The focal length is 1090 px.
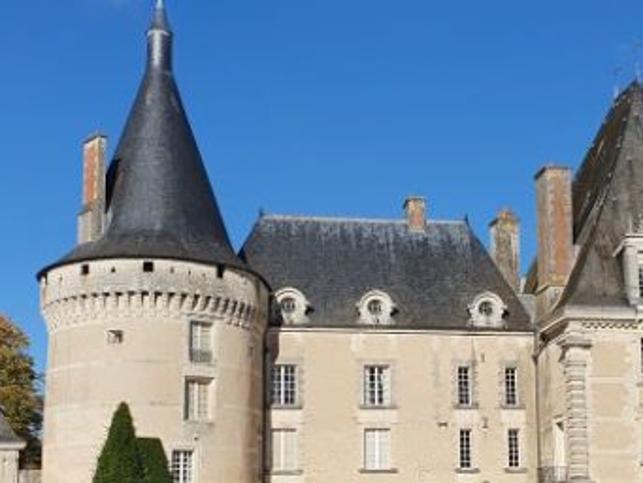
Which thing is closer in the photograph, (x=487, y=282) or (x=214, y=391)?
(x=214, y=391)

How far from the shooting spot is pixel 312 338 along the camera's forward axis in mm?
33250

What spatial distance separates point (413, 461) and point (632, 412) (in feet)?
22.0

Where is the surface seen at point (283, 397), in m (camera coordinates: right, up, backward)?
(-1.12, -4.70, -32.84)

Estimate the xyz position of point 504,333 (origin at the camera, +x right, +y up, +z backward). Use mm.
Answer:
(5735, -2860, -33748)

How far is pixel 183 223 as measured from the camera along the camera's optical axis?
30706mm

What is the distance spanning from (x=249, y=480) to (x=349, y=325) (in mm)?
5795

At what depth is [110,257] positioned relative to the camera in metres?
29.5

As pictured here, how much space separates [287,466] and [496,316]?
26.3ft

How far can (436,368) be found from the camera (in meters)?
33.3

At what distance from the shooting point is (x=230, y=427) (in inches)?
1181

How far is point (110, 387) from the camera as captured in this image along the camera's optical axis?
95.9 feet

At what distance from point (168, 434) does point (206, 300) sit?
370 cm

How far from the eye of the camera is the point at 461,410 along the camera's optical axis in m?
33.1

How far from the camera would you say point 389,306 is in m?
33.5

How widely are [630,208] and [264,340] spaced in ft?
39.5

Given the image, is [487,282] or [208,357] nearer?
[208,357]

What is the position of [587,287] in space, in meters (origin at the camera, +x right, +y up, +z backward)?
(7.86, -1.35, -31.70)

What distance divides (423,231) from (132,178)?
1050 centimetres

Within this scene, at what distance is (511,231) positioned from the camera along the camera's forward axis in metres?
37.5
